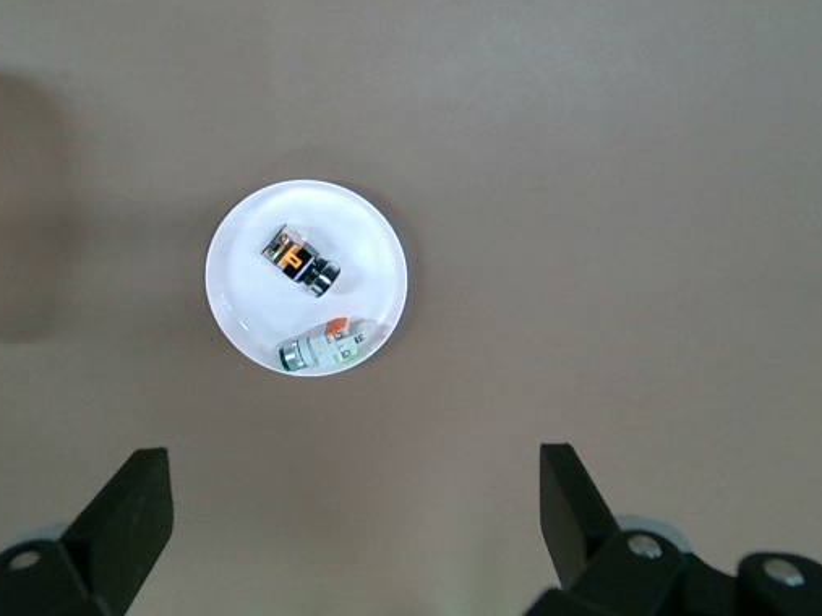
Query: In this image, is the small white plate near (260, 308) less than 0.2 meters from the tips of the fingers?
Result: No
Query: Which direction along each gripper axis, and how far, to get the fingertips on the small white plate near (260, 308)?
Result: Left 0.112 meters, down 0.063 meters and forward 0.420 meters
